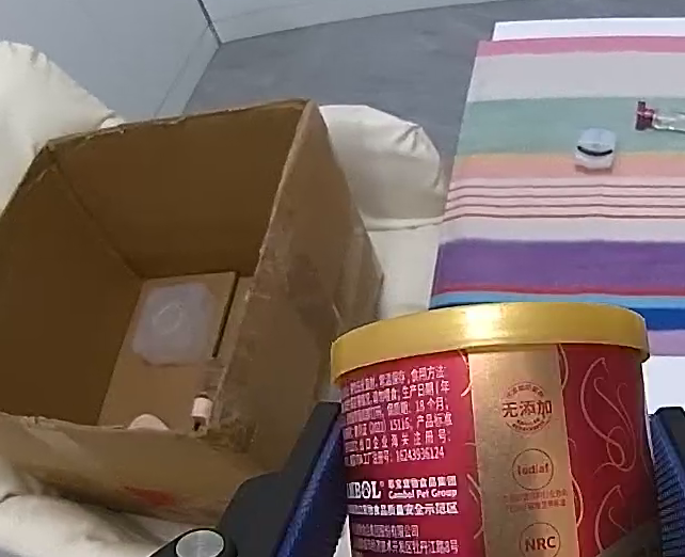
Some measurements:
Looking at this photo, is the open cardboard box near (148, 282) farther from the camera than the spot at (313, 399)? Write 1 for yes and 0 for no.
1

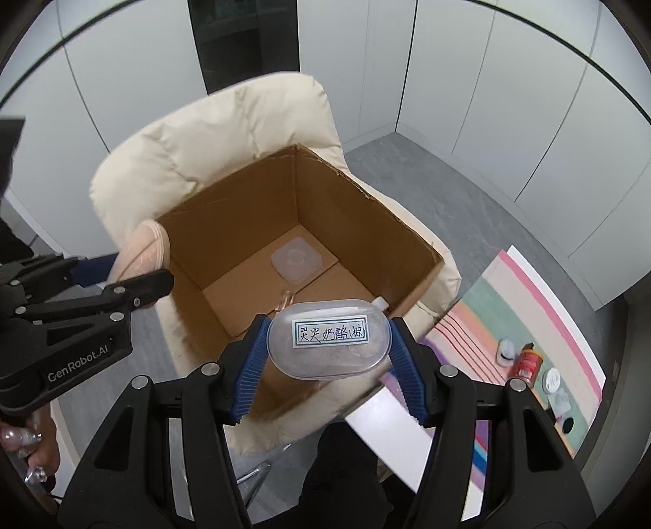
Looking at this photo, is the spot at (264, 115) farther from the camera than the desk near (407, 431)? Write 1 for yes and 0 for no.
1

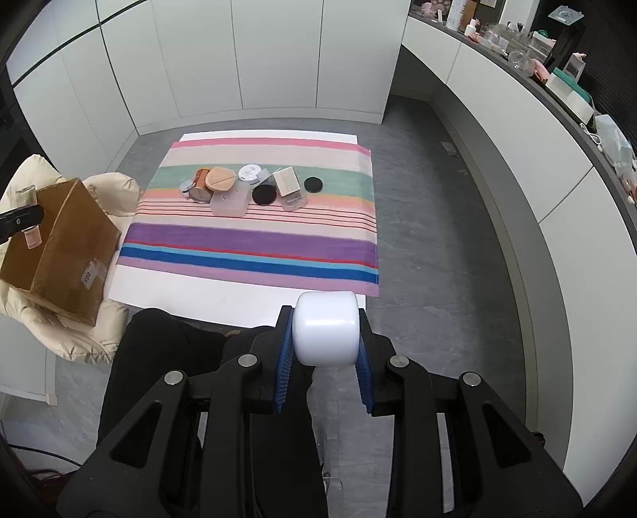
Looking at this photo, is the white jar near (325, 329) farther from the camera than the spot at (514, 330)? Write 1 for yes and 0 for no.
0

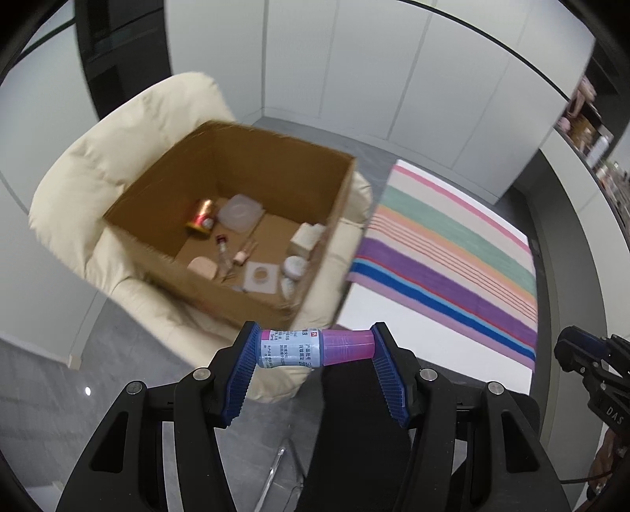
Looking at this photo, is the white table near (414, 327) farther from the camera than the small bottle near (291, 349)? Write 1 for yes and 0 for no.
1

